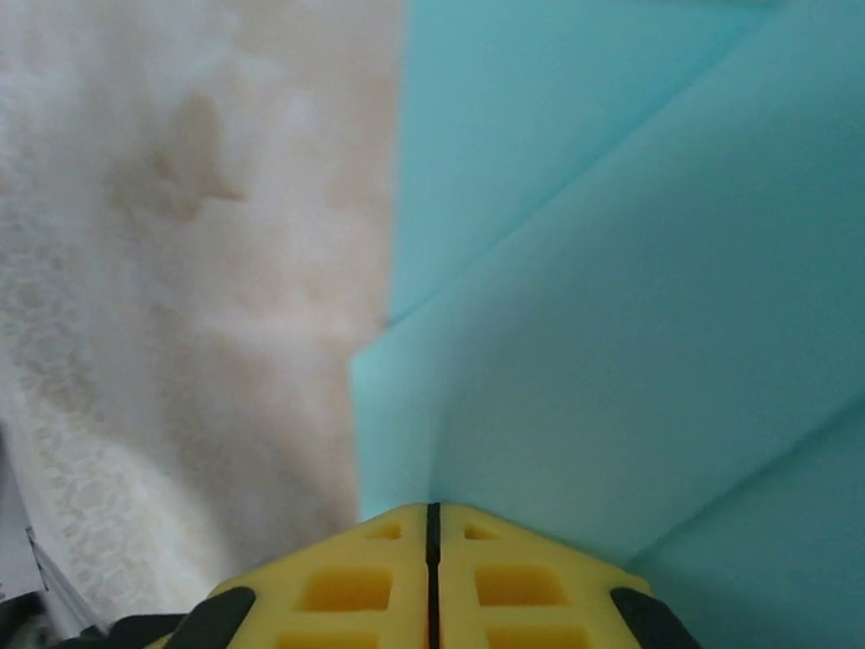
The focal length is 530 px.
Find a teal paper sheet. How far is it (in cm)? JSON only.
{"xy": [658, 334], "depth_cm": 6.5}
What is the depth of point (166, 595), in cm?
25.3
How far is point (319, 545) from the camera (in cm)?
7.5
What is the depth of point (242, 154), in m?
0.115
